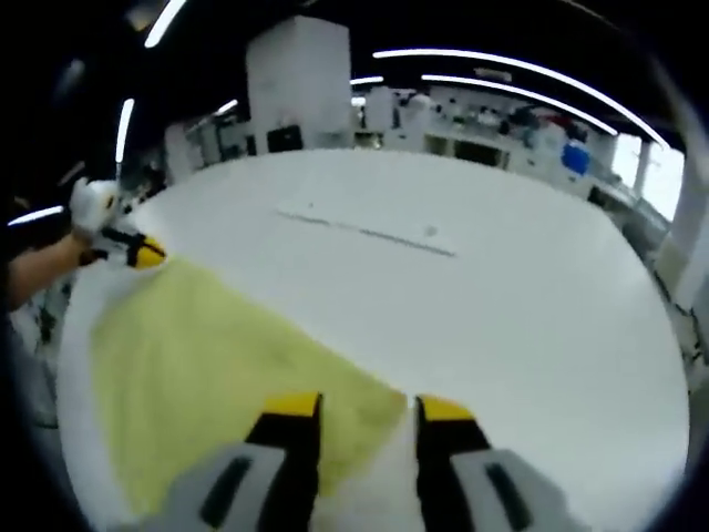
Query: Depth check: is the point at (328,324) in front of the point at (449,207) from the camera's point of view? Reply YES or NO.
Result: YES
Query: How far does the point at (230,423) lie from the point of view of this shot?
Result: The camera is 112 millimeters from the point at (230,423).
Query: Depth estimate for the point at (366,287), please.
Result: Approximately 212 millimeters.
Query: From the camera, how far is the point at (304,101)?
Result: Around 1752 millimeters.
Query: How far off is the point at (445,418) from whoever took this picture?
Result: It's about 81 millimeters away.
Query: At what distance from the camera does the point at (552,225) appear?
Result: 309 millimeters, roughly.
